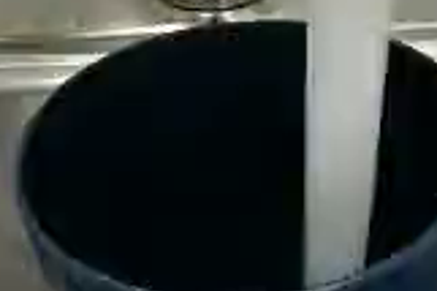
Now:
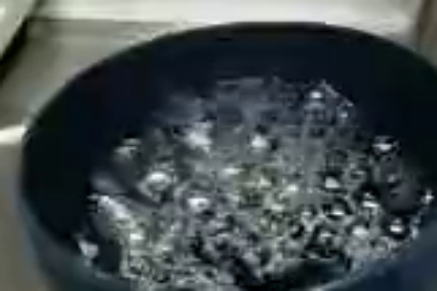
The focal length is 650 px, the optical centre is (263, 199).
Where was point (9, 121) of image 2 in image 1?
out of view
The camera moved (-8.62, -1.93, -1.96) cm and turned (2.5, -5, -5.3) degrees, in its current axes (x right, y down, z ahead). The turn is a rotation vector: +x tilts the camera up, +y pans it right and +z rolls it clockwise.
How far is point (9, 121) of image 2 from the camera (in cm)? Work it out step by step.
In image 1: out of view, so can't triangulate
Depth ≈ 33.0 cm
